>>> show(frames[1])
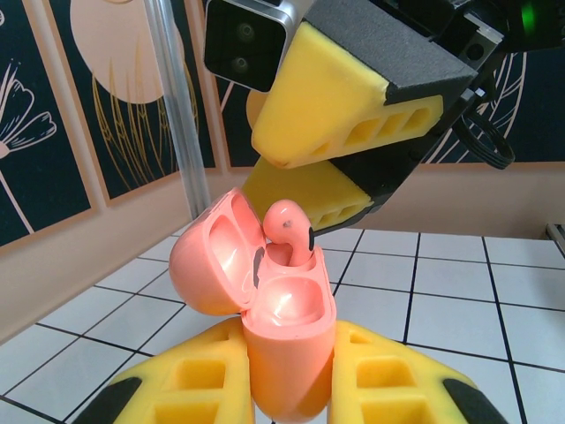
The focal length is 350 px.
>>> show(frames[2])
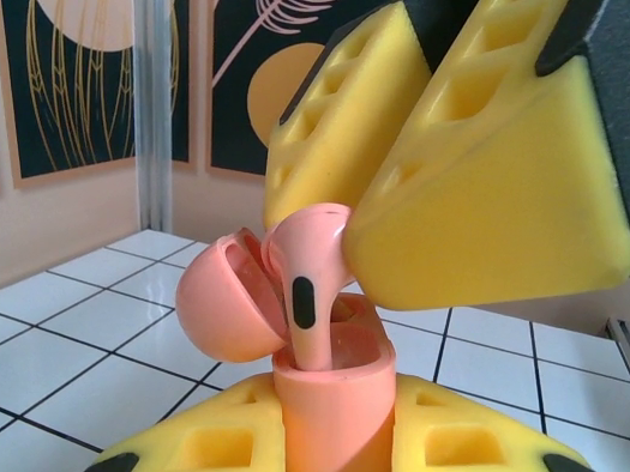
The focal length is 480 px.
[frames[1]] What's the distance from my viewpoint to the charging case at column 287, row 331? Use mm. Looks like 71 millimetres.
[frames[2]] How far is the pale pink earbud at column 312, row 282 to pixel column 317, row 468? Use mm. About 31 millimetres, straight-line.
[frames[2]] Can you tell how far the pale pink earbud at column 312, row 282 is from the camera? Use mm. It's about 72 millimetres away.
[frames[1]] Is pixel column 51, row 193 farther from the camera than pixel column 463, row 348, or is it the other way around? That's pixel column 51, row 193.
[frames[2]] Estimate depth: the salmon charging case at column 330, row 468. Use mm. 76 millimetres, roughly.
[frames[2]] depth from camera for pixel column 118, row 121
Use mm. 741 millimetres or so.
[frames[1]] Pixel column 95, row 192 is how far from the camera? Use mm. 636 millimetres, roughly.
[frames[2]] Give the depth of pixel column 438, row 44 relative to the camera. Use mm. About 110 millimetres.
